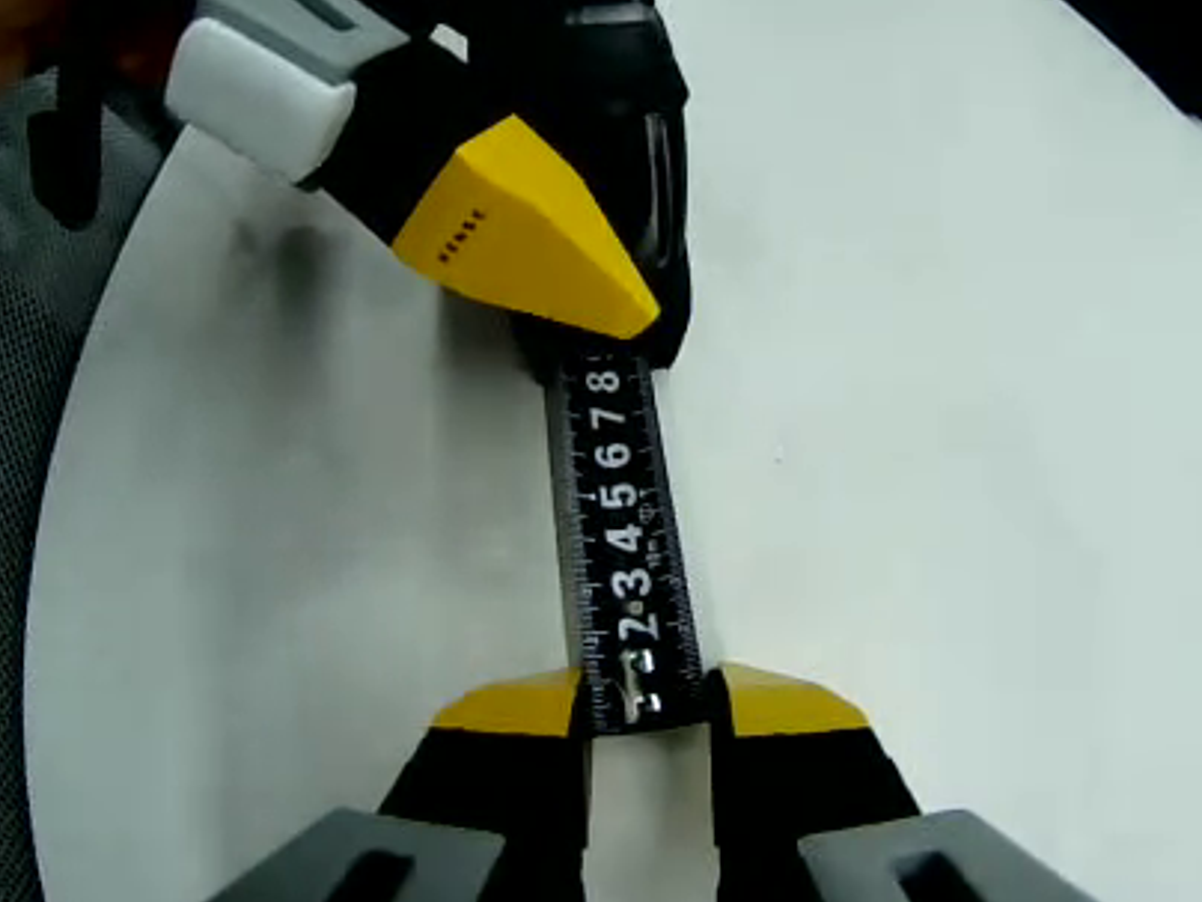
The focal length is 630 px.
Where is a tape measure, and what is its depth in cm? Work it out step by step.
Location: (623, 573)
Edges: (561, 552), (675, 532)
Size in the image = √((675 − 561)² + (552 − 532)²) = 116 px
Actual size ≈ 2.3 cm
Depth = focal length × actual size ÷ size in the image = 630 × 2.3 ÷ 116 = 12.5 cm
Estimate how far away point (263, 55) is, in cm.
8.3
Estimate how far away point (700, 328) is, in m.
0.172
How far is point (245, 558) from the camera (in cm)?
13.9
